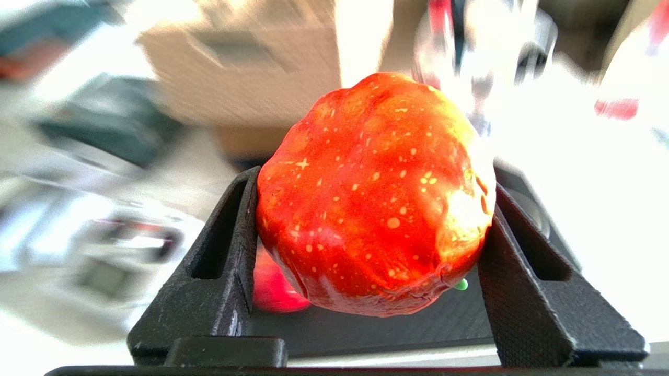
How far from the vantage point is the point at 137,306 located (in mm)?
375
